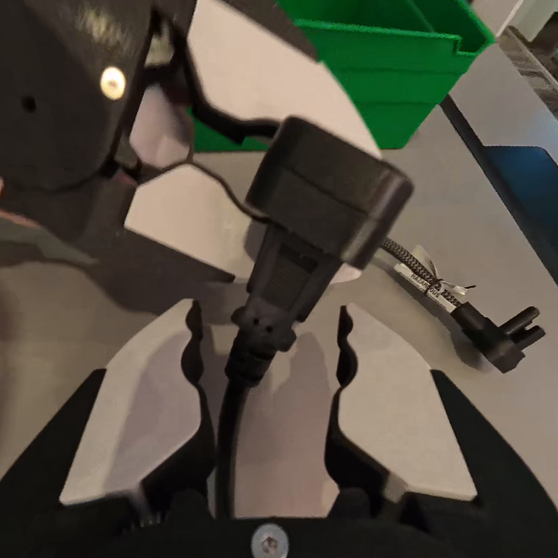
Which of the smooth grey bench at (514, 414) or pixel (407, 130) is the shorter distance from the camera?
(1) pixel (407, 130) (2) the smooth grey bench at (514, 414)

2

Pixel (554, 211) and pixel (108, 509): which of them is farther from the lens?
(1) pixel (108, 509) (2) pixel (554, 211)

2

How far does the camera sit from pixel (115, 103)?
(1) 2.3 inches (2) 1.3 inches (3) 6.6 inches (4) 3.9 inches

4

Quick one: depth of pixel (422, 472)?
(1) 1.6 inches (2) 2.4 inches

2

